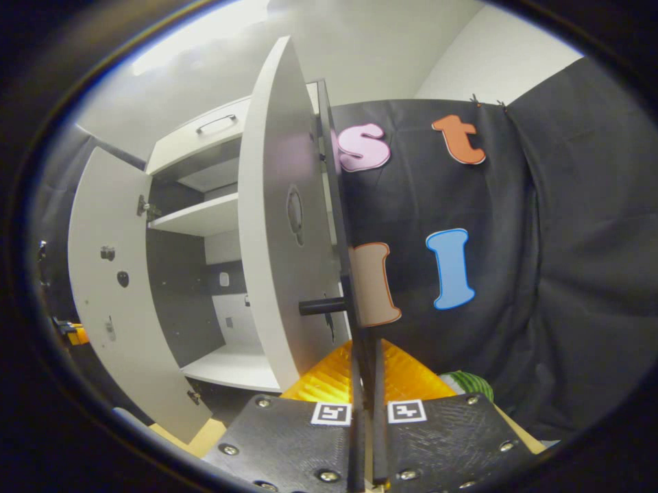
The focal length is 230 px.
[request] Okay, the spot at pixel (262, 171) versus the spot at pixel (386, 298): which one's closer to the camera?
[reply] spot at pixel (262, 171)
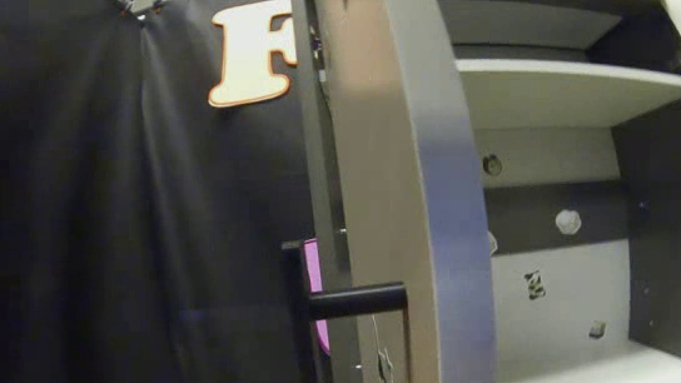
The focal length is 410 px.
[request] Okay, the spot at pixel (580, 6) versus the spot at pixel (168, 51): which one's closer to the camera?
[reply] spot at pixel (580, 6)
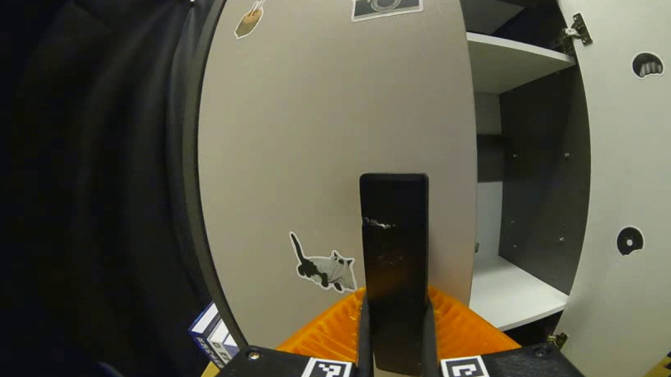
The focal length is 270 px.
[request] Okay, the spot at pixel (556, 275) versus the spot at pixel (526, 56): which one's closer to the camera?
[reply] spot at pixel (526, 56)
